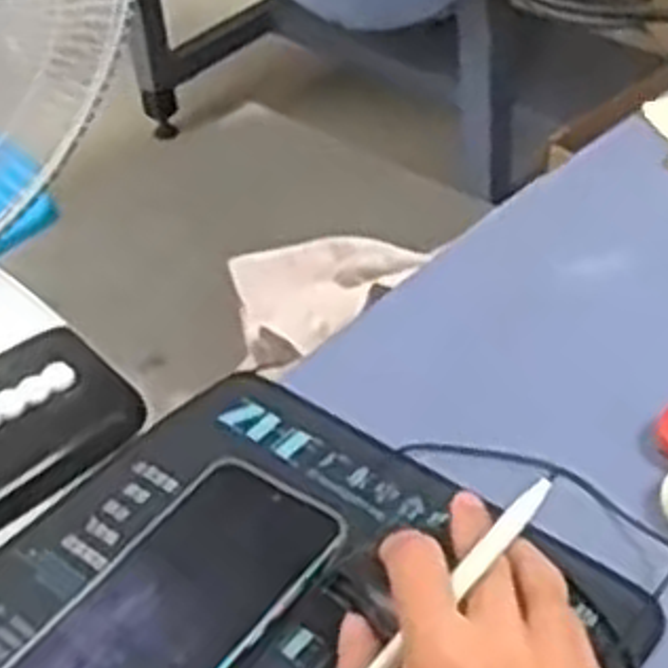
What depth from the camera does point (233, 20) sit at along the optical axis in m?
2.482

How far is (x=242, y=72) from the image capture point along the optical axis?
2.618 metres

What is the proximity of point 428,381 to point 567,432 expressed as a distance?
0.074m

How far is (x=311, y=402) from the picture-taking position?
2.168 feet

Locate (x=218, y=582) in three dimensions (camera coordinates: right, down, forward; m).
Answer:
(-0.048, 0.103, 0.568)

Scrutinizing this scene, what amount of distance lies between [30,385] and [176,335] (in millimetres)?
213

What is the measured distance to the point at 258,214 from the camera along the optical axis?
1.280 metres

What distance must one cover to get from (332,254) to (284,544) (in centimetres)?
58.8

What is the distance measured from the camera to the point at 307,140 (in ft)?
4.288

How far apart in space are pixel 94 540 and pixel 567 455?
230mm

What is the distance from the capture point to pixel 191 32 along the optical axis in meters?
2.426

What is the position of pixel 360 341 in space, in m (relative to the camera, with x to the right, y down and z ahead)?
(0.014, 0.003, 0.689)

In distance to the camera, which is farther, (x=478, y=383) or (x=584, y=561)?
(x=478, y=383)

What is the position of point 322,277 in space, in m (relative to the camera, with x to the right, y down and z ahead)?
(-0.010, -0.049, 1.137)

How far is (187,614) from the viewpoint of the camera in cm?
55.8

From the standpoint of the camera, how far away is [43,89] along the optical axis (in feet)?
2.879

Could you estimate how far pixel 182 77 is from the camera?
253.3 centimetres

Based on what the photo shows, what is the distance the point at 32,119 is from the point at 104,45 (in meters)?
0.070

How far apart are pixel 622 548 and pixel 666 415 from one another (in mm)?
101
